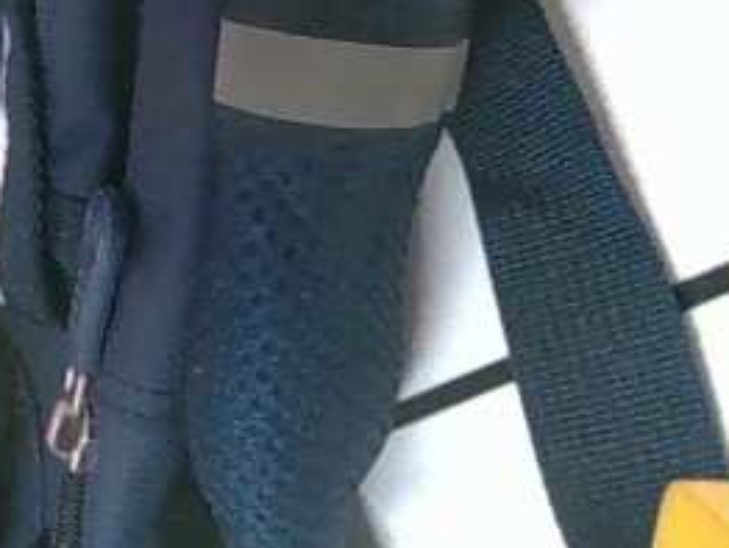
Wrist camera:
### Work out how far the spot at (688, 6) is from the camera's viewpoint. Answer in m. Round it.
0.15 m

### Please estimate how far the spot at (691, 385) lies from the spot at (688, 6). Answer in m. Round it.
0.05 m

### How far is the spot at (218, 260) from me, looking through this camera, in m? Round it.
0.16 m

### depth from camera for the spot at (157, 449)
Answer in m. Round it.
0.18 m

